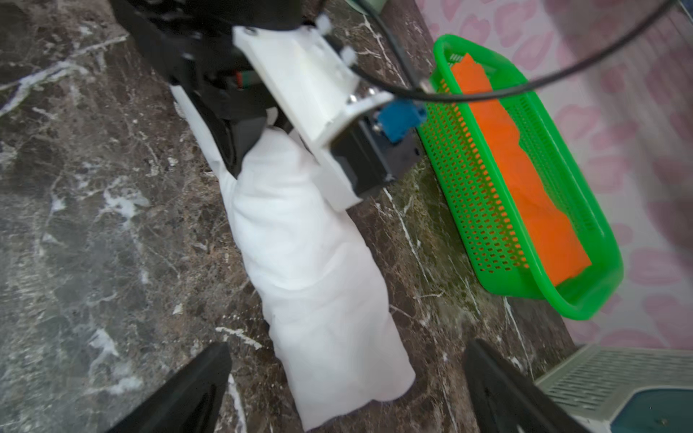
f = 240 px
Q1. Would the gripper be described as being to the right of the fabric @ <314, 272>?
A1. yes

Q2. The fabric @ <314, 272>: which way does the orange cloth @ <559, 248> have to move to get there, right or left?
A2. left

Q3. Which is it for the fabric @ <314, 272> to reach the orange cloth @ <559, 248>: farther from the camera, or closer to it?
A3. farther

